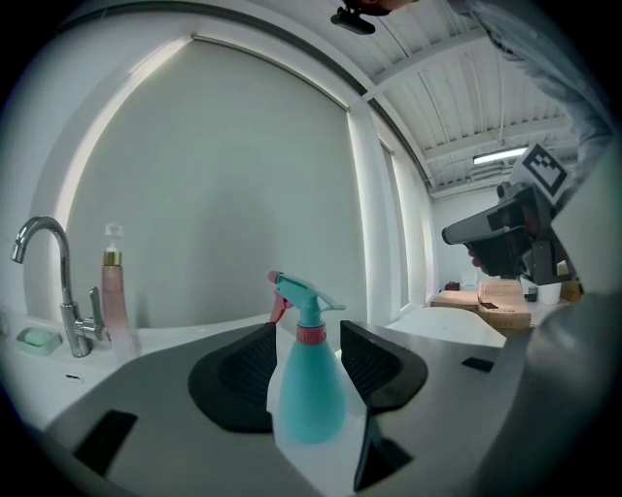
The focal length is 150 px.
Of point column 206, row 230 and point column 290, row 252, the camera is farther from point column 290, row 252.
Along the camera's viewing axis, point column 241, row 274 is 50.2 centimetres out.
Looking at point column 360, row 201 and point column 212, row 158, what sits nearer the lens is point column 212, row 158.
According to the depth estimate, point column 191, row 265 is 40.0 centimetres from the camera.
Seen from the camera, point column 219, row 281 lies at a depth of 45.0 centimetres.
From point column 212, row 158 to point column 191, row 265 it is 41.4 centimetres.
